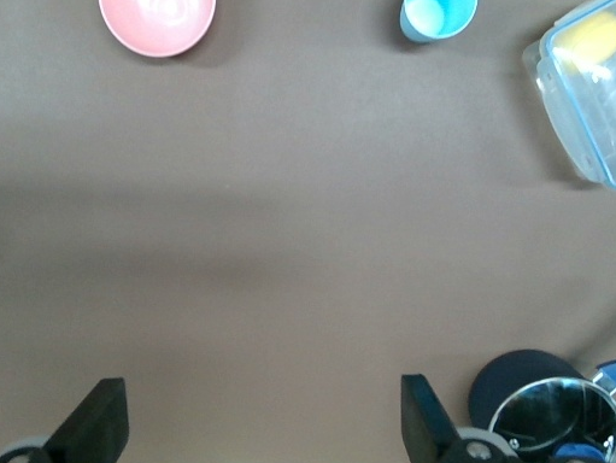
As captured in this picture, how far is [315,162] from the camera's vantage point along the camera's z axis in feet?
1.96

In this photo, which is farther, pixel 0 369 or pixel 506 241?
pixel 0 369

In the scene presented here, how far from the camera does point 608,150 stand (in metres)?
0.54

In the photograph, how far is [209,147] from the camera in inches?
23.43

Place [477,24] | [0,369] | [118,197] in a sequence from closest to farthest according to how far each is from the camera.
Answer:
1. [477,24]
2. [118,197]
3. [0,369]

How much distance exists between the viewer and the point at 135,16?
0.55 meters

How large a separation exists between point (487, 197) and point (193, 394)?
0.49 meters

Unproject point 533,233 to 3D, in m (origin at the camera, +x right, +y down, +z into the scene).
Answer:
(0.296, 0.002, 0.618)

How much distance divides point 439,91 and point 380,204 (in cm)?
16.0

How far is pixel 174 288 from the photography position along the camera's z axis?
25.06 inches

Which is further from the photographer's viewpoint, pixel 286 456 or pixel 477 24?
pixel 286 456

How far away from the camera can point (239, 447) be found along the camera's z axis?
69.0 cm

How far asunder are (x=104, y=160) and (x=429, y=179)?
16.69 inches

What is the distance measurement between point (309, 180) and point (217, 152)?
12.3 cm

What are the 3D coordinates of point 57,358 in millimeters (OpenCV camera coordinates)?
(-358, 181, 661)

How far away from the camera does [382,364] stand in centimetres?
66.0

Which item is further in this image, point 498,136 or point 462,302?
point 462,302

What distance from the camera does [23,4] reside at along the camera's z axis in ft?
1.83

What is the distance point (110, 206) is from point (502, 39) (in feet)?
1.78

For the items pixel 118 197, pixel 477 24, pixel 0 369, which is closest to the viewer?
pixel 477 24

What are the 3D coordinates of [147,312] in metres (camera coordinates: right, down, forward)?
(-0.222, 0.112, 0.644)

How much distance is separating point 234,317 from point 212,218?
5.53 inches

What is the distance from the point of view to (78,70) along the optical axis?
1.884ft
